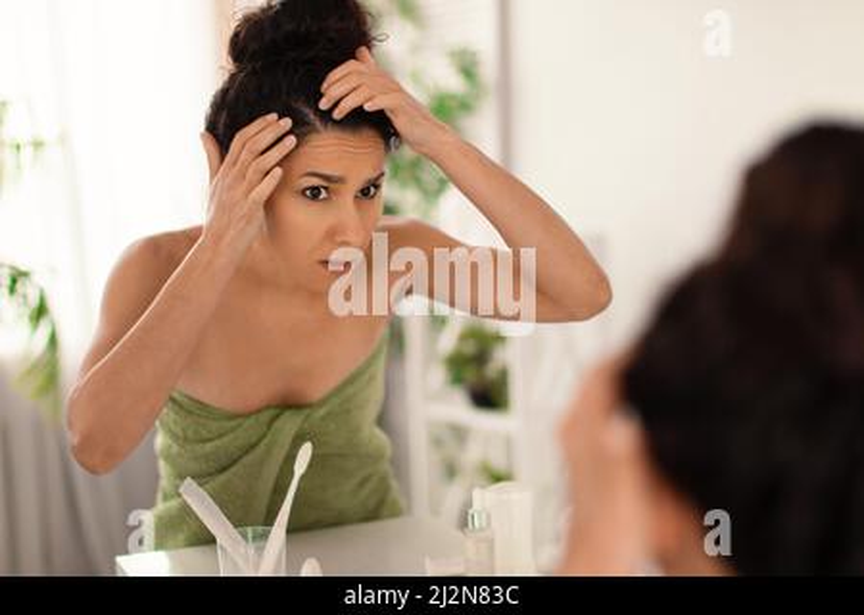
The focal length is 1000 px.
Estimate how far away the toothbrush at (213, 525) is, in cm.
77.1
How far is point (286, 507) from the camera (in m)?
0.76
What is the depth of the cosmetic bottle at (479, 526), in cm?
79.4
